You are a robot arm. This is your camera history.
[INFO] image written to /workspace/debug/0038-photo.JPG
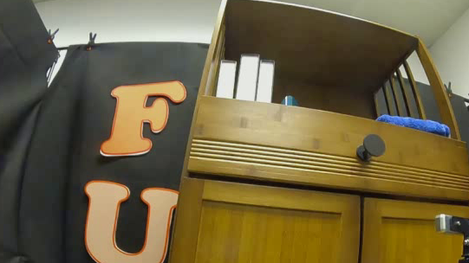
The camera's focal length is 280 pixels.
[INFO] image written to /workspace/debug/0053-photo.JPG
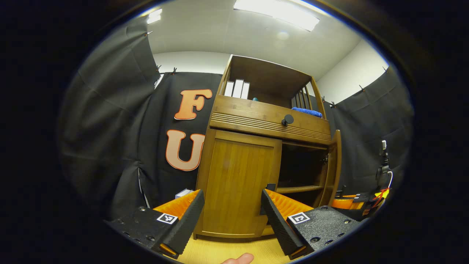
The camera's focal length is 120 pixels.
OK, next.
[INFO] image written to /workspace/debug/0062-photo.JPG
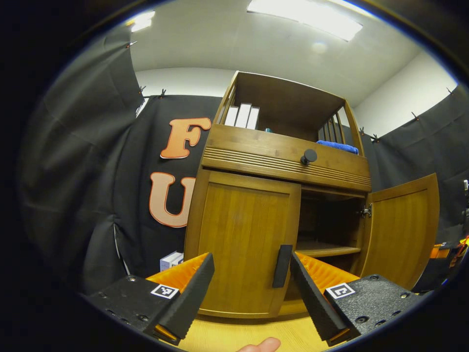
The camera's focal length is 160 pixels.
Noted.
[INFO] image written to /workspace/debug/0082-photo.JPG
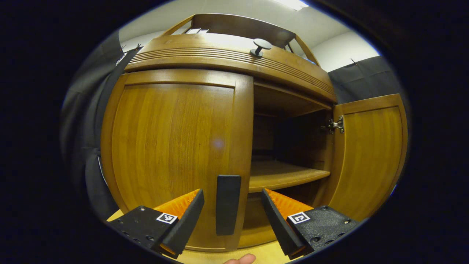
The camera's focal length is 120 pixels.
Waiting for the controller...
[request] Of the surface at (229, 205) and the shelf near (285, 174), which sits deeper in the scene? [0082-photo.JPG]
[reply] The shelf near (285, 174)
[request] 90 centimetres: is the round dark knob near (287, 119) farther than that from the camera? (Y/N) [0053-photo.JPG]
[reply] N
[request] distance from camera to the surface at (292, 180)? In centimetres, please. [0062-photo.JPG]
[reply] Approx. 38.4 centimetres
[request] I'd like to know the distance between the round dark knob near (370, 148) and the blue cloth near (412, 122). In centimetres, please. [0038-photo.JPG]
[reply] Approx. 18.2 centimetres
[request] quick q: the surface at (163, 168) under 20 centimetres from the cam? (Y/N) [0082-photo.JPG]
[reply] Y
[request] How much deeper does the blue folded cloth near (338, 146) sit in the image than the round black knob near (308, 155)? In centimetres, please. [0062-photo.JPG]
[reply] Approx. 7.5 centimetres
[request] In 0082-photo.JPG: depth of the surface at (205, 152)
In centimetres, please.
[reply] Approx. 14.7 centimetres
